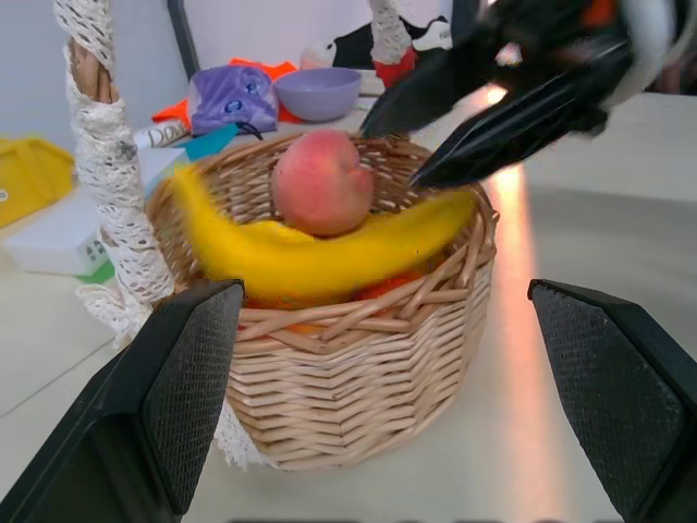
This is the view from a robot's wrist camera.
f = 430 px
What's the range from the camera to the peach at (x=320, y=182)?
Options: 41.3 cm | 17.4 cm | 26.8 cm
26.8 cm
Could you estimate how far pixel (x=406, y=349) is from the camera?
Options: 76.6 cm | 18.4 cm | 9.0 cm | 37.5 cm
18.4 cm
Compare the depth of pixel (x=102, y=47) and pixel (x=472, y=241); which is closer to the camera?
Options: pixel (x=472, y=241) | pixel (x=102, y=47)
pixel (x=102, y=47)
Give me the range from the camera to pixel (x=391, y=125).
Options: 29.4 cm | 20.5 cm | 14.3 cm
20.5 cm
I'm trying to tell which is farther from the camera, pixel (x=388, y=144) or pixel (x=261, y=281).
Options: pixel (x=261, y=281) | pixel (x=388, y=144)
pixel (x=388, y=144)
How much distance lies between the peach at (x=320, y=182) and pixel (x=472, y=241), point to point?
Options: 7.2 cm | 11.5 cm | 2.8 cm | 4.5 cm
11.5 cm
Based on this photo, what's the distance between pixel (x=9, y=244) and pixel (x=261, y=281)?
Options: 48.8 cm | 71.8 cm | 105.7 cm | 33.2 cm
33.2 cm
